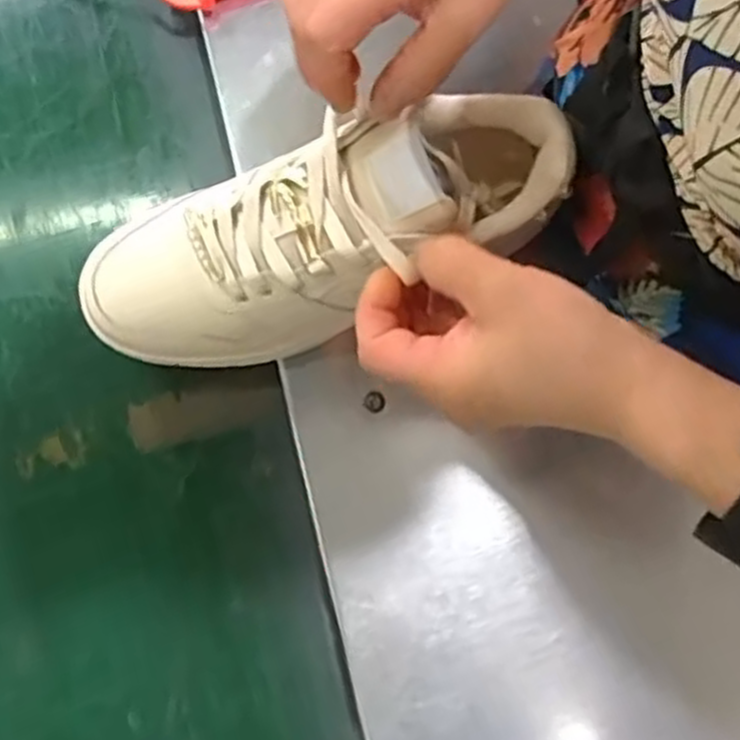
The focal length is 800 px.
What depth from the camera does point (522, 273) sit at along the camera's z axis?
0.309m

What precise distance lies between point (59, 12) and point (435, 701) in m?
0.458

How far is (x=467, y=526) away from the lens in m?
0.459

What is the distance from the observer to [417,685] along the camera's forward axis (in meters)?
0.458

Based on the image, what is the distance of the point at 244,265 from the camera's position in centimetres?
37.9

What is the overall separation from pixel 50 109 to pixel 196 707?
0.360 meters

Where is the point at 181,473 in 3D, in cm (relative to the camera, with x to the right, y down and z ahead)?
(-10.9, 5.4, 47.0)

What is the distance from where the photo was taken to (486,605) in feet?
1.511

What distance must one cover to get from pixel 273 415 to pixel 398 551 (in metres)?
0.100

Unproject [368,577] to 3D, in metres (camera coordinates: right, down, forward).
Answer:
(-0.002, 0.104, 0.449)

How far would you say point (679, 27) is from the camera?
0.223m

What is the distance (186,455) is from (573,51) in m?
0.312

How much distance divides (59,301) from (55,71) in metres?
0.148

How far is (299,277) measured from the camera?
376 millimetres

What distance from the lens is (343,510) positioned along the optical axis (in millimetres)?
448

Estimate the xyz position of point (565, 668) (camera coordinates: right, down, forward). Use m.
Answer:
(0.103, 0.153, 0.469)

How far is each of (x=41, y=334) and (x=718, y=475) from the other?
0.361 meters

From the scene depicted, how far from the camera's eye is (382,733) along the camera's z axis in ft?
1.483
